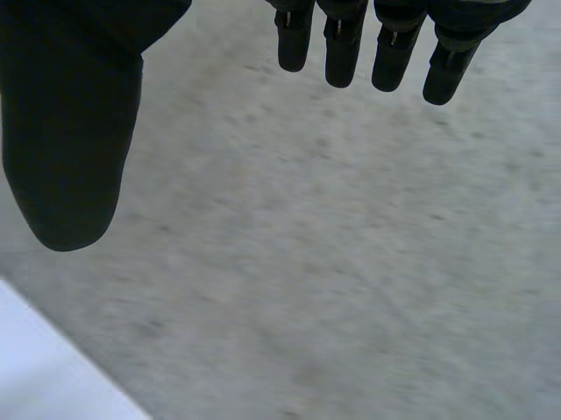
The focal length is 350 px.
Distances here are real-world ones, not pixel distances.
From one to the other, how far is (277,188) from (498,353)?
0.392 metres

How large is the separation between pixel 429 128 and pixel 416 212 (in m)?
0.133

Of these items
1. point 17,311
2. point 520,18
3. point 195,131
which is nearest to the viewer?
point 17,311

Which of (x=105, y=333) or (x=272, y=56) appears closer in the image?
(x=105, y=333)

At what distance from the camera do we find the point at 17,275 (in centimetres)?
40.5

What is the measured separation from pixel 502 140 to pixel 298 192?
0.343 meters

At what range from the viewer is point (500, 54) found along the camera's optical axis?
0.564 metres

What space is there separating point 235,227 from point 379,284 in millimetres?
212

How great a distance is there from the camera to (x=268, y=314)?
0.445 metres

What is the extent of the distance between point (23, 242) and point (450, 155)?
0.592 meters

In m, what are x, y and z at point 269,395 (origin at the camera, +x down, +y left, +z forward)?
(0.237, 0.010, 0.431)

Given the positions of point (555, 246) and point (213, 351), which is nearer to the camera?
point (213, 351)

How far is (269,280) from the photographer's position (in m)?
0.451

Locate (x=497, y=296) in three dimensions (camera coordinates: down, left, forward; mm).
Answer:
(130, -321, 499)

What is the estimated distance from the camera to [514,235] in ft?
1.697

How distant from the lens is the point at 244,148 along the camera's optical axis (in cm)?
47.2

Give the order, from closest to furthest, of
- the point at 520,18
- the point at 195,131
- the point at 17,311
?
the point at 17,311, the point at 195,131, the point at 520,18

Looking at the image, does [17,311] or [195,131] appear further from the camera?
[195,131]

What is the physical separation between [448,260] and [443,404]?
196 millimetres

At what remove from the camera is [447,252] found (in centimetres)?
49.7

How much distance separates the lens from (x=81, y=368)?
14.69 inches

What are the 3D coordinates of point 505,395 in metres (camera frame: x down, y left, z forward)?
(0.265, -0.319, 0.479)

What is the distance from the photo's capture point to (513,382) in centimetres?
48.3
